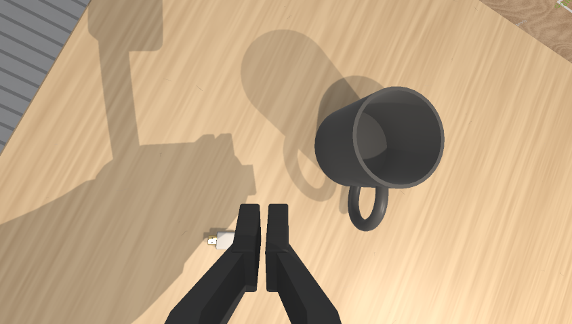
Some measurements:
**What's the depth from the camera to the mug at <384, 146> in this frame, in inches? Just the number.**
14.2

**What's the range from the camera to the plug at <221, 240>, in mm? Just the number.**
314

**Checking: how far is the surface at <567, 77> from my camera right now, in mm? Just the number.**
427

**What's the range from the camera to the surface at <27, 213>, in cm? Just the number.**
28.5

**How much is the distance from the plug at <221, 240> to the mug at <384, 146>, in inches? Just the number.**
7.0

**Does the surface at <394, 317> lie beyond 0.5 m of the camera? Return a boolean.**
False

